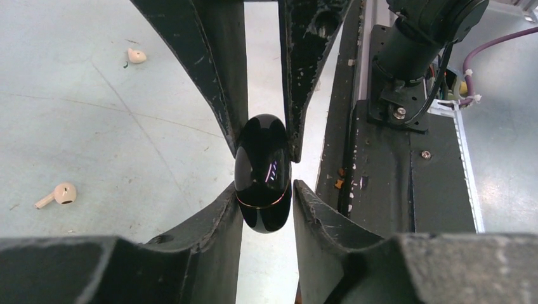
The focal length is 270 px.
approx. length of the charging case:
55 mm
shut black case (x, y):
(263,152)
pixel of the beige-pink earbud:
(59,193)
